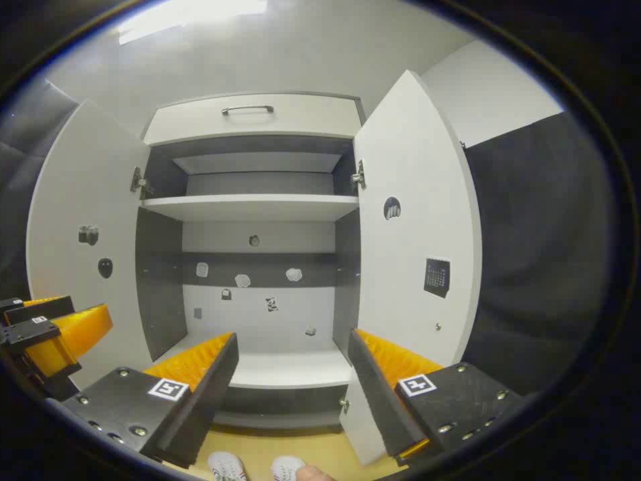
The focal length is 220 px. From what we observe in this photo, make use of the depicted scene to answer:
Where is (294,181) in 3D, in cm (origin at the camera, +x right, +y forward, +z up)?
(-8.7, 73.2, 23.9)

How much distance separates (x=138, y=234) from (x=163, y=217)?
131 millimetres

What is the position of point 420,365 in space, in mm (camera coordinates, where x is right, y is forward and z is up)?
(57, 89, -75)

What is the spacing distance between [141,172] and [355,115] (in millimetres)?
568

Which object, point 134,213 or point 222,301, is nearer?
point 134,213

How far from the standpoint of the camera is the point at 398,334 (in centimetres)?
27.6

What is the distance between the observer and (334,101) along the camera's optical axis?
47.9 cm

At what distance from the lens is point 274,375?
1.473 ft

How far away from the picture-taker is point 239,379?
397 mm

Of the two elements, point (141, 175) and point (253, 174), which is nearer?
point (141, 175)

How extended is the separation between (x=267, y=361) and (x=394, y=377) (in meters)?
0.597

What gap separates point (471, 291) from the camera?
0.548 feet

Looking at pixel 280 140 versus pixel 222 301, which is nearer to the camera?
pixel 280 140

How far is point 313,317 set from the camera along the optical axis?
2.213ft

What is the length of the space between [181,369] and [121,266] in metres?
0.383

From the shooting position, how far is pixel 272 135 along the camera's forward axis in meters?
0.448

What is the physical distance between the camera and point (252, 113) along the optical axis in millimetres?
427

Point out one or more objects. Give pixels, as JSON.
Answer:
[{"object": "yellow floor", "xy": [290, 447]}]
